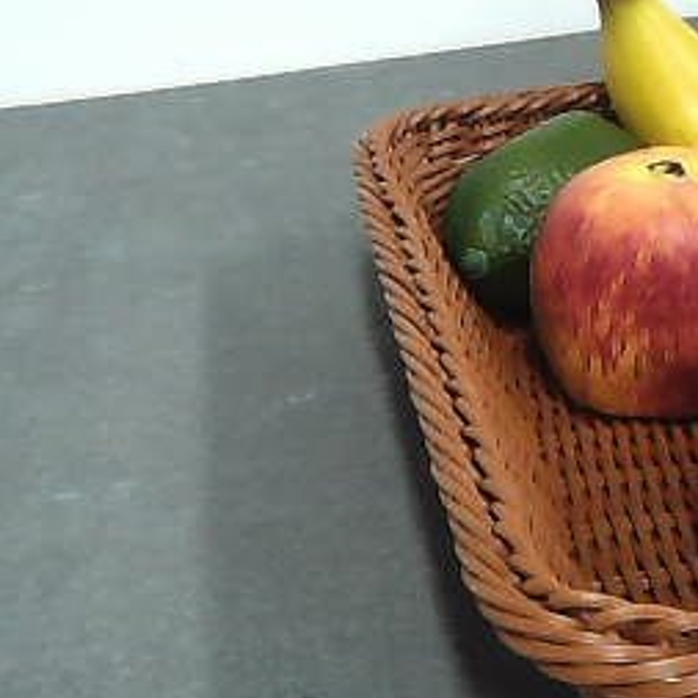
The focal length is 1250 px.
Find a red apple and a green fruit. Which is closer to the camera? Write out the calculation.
Red apple: at (663, 252), depth ≈ 31.4 cm
Green fruit: at (503, 191), depth ≈ 38.4 cm
Depths: 31.4 < 38.4
Closer: red apple
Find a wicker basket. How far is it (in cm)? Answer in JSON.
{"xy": [577, 514], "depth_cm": 32.2}
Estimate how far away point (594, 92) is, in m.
0.431
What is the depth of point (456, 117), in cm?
44.0
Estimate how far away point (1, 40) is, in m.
0.677
